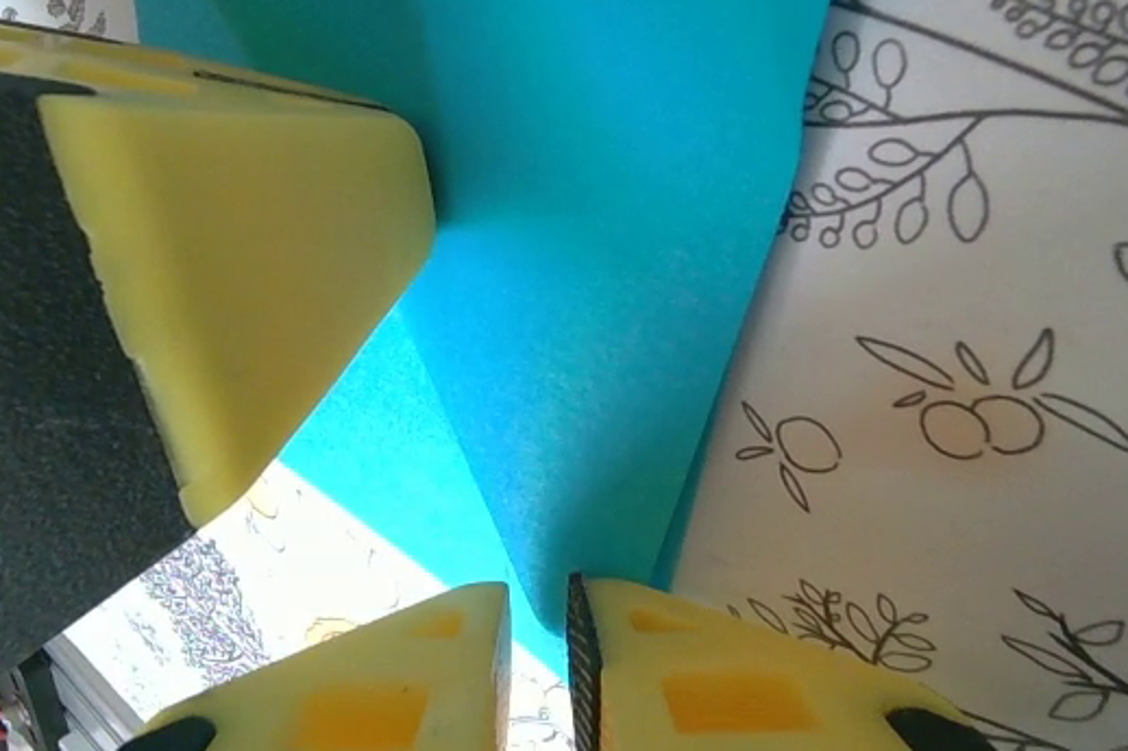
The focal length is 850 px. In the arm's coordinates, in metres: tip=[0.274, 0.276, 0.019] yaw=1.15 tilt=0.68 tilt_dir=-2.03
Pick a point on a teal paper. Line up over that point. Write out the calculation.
Teal paper: pixel (589, 20)
Where the gripper would land: (588, 576)
Error right in the image ≈ 0.001 m
Error up in the image ≈ 0.062 m
Image right, in the arm's axes = (cos(yaw), sin(yaw)) = (cos(1.15), sin(1.15)) = (0.408, 0.913)
Image up, in the arm's axes = (-sin(yaw), cos(yaw)) = (-0.913, 0.408)
Move = error right * image right + error up * image up = 0.001 * (0.408, 0.913) + 0.062 * (-0.913, 0.408) = (-0.056, 0.026) m
Goal = tip + move = (0.274, 0.276) + (-0.056, 0.026) = (0.218, 0.302) m
Length of the move = sqrt((-0.056)^2 + 0.026^2) = 0.062 m
Lined up before the move (within 0.02 m)? 0.062 >= 0.02, so no
